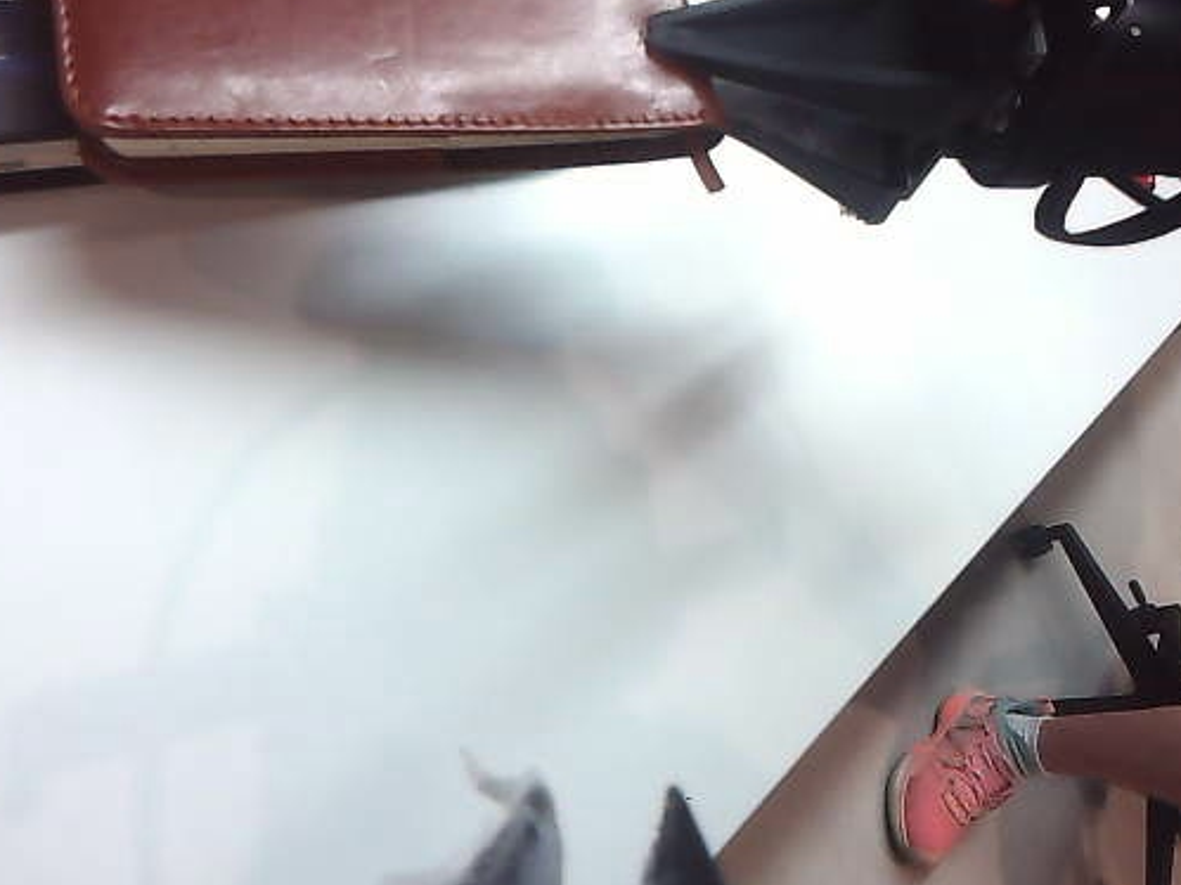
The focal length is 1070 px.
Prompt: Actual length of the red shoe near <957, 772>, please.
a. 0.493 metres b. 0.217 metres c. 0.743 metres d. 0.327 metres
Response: b

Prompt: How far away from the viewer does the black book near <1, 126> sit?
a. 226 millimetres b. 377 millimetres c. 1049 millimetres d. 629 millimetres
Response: a

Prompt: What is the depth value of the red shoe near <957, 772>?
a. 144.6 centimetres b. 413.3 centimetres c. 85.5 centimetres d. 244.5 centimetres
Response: a

